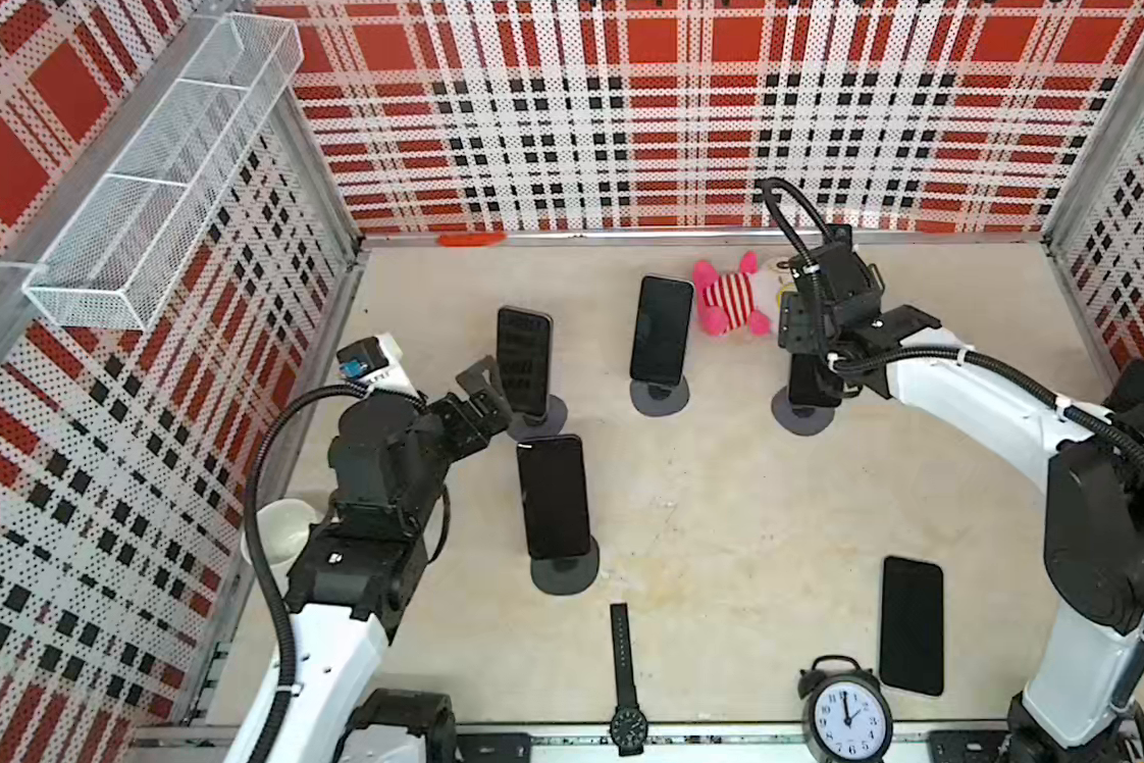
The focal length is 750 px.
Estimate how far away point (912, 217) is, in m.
1.26
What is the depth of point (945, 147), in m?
1.17
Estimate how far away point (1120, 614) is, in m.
0.49
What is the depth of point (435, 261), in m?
1.24
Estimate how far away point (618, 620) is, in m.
0.85
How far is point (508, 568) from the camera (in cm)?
89.0
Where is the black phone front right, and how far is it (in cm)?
(911, 657), 81.4 cm
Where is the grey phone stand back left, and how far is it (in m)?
(553, 424), 1.013 m
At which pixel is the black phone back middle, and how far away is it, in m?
(664, 312), 0.946 m
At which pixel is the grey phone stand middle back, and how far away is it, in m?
(650, 398), 1.038 m
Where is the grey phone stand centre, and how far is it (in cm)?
(803, 419), 101.8 cm
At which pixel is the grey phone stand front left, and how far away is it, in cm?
(552, 573), 88.3 cm
